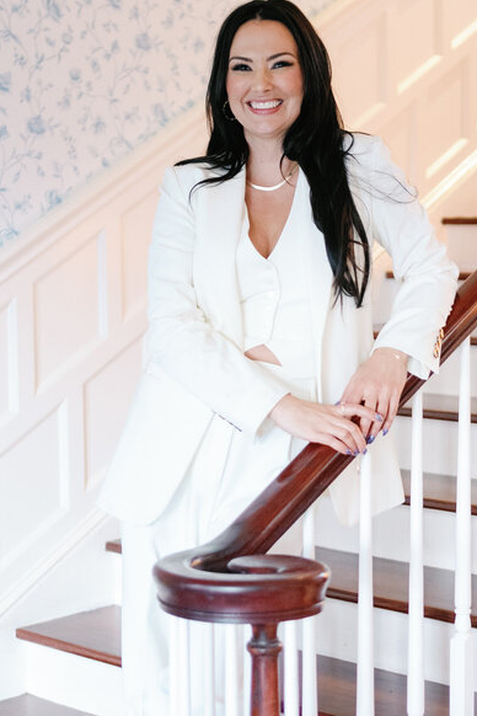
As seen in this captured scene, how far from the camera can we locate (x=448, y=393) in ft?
11.5

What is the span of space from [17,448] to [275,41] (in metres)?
1.40

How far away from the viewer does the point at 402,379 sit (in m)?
2.06

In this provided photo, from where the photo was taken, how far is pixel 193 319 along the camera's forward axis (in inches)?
81.1

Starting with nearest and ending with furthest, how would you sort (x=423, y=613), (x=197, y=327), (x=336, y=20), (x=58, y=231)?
(x=197, y=327), (x=423, y=613), (x=58, y=231), (x=336, y=20)

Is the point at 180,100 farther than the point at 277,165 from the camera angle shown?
Yes

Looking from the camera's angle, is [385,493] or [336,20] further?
[336,20]

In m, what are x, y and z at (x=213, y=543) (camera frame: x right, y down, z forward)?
(-0.03, 0.25, 1.71)

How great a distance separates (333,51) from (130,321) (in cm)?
106

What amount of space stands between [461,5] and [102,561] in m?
2.15

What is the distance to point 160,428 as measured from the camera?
2.08 m

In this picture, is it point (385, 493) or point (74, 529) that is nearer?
point (385, 493)

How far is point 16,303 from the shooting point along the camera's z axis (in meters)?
3.09

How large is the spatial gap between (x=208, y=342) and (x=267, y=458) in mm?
223

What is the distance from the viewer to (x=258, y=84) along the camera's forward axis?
2.07m

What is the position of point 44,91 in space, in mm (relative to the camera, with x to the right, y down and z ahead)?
(-472, -649, 3123)

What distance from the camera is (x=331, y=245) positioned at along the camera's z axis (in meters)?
2.09

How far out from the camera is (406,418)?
132 inches

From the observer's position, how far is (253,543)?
1.74m

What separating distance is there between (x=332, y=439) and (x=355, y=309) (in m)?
0.32

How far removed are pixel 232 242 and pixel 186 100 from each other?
1.42m

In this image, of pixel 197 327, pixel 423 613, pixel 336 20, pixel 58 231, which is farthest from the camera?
pixel 336 20

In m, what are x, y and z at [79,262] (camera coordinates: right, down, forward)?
(-0.40, -0.24, 3.22)
